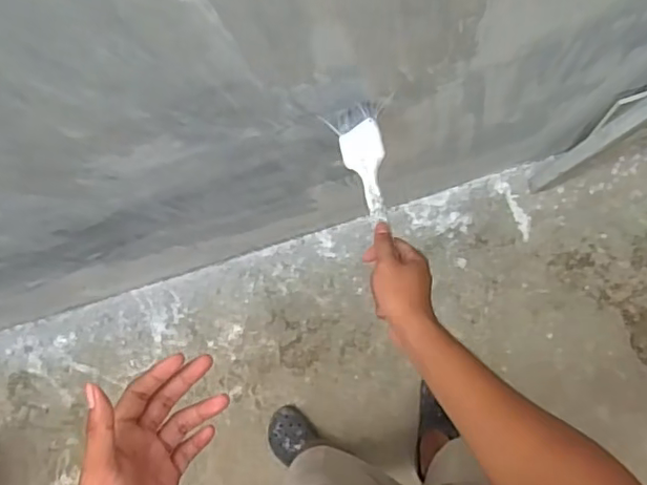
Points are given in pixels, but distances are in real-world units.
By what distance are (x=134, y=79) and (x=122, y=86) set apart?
0.60 inches

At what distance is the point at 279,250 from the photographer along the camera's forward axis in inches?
58.52

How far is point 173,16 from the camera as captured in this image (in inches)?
19.93

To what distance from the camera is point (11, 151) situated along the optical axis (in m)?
0.65

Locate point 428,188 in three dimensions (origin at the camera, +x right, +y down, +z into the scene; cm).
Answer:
(25.2, -13.0, 144.1)

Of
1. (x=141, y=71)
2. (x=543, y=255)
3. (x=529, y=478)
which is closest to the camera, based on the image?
(x=529, y=478)

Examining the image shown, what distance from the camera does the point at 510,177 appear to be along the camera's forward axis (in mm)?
1400

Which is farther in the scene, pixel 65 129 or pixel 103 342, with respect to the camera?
pixel 103 342

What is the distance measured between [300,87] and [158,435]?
1.323 ft

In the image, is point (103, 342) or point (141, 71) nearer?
point (141, 71)

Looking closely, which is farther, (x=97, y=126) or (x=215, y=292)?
(x=215, y=292)

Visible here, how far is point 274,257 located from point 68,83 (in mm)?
952

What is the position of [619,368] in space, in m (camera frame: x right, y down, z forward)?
(0.680, 0.291, 1.367)

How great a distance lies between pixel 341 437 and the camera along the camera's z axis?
143.4 centimetres

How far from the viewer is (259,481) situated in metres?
1.45

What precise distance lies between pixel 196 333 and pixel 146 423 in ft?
3.32

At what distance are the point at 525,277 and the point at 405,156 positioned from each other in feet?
1.67

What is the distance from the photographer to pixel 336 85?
719 millimetres

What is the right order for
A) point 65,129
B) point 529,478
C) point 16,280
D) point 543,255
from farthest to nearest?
point 543,255 → point 16,280 → point 65,129 → point 529,478

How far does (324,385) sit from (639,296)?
75.2 centimetres

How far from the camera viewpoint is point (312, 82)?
691 millimetres

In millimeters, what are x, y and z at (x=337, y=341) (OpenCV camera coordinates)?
(35, 238, 1456)

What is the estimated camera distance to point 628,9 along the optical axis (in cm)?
74.4
